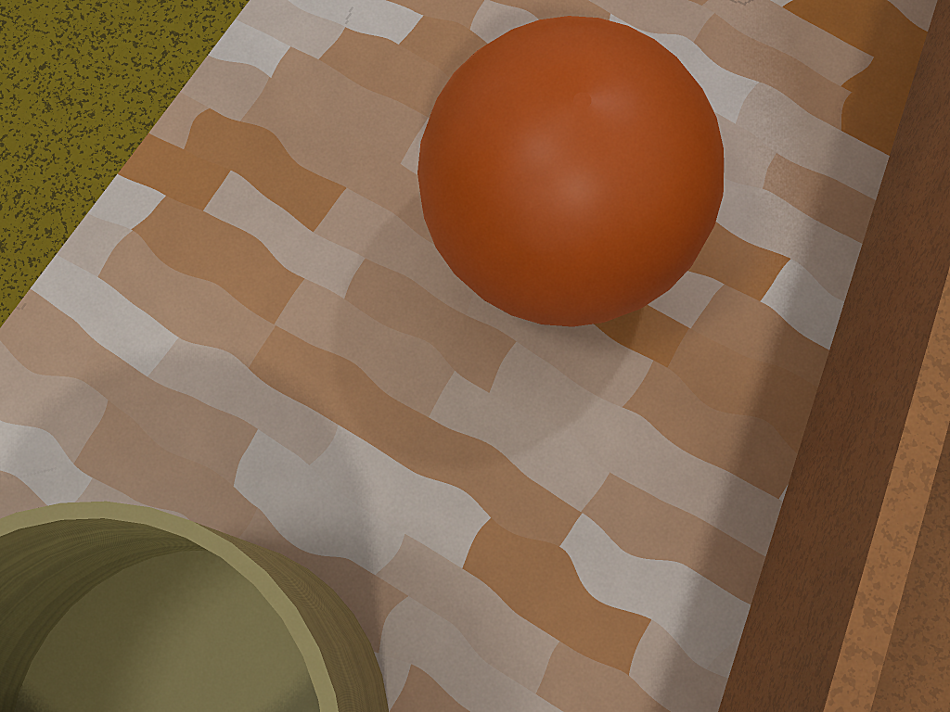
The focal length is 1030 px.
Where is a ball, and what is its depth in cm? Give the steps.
Pixel: (571, 171)
Edges: (550, 19), (592, 324)
Size in the image = √((592 − 550)² + (324 − 19)²) = 308 px
Physical size ≈ 6.7 cm
Depth = focal length × physical size / size in the image = 1030 × 6.7 / 308 = 22.4 cm
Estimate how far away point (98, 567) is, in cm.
23.8
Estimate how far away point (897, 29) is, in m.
0.291
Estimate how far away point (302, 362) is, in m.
0.269
